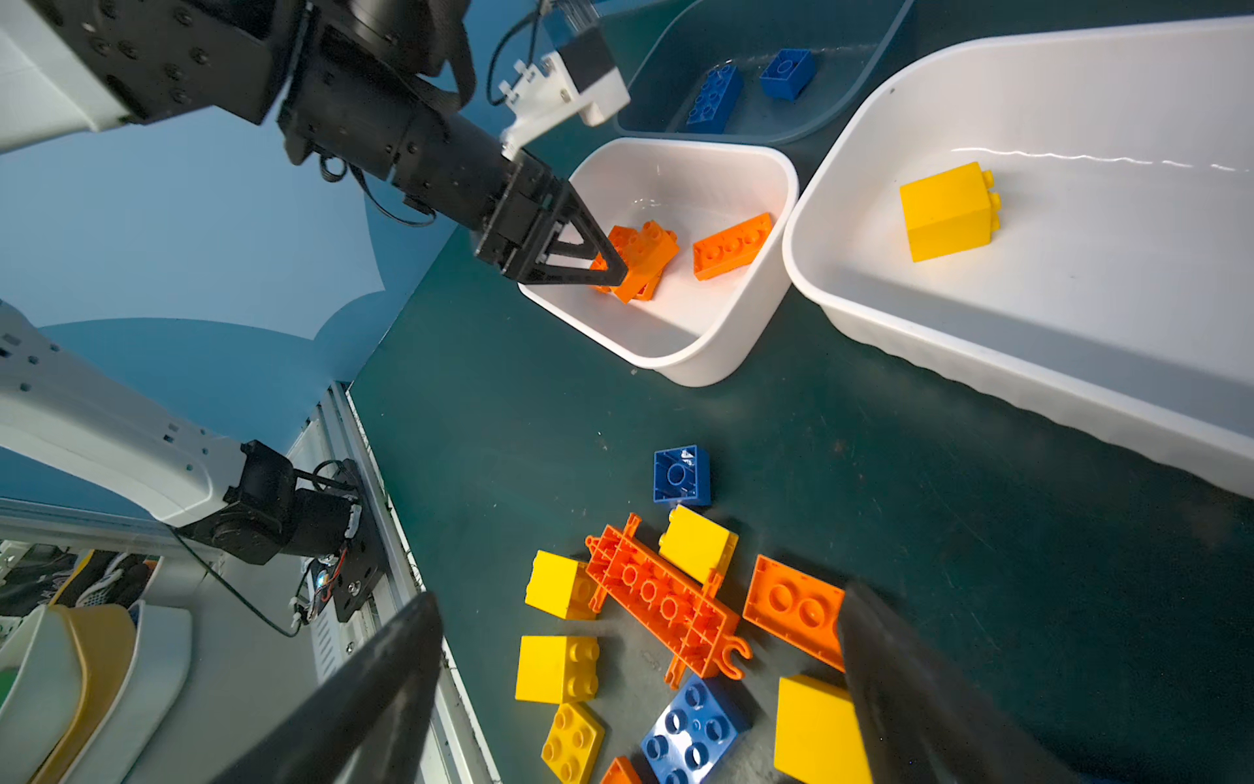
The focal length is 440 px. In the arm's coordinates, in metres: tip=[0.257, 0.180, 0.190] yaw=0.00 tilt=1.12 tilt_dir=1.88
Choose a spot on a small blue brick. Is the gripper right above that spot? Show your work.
Small blue brick: pixel (786, 77)
Spot straight below the gripper: (809, 637)
Error right in the image ~ 0.070 m (as if seen from straight overhead; perspective puts the point's pixel left of the landing spot)
Error up in the image ~ 0.385 m
Image right, in the arm's axes = (cos(yaw), sin(yaw)) = (cos(0.00), sin(0.00)) = (1.000, 0.000)
Image up, in the arm's axes = (-sin(yaw), cos(yaw)) = (0.000, 1.000)
Move = error right * image right + error up * image up = 0.070 * (1.000, 0.000) + 0.385 * (0.000, 1.000) = (0.070, 0.385) m
Goal = tip + move = (0.257, 0.180) + (0.070, 0.385) = (0.327, 0.565) m
Length of the move = sqrt(0.070**2 + 0.385**2) = 0.391 m
Lined up (within 0.02 m)? 0.391 >= 0.02, so no
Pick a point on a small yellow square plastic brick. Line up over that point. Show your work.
Small yellow square plastic brick: pixel (951, 208)
Spot straight below the gripper: (809, 637)
Error right in the image ~ 0.125 m
Error up in the image ~ 0.191 m
Image right, in the arm's axes = (cos(yaw), sin(yaw)) = (cos(0.00), sin(0.00)) = (1.000, 0.000)
Image up, in the arm's axes = (-sin(yaw), cos(yaw)) = (0.000, 1.000)
Move = error right * image right + error up * image up = 0.125 * (1.000, 0.000) + 0.191 * (0.000, 1.000) = (0.125, 0.191) m
Goal = tip + move = (0.257, 0.180) + (0.125, 0.191) = (0.382, 0.371) m
Length of the move = sqrt(0.125**2 + 0.191**2) = 0.228 m
Lined up already (within 0.02 m)? 0.228 >= 0.02, so no
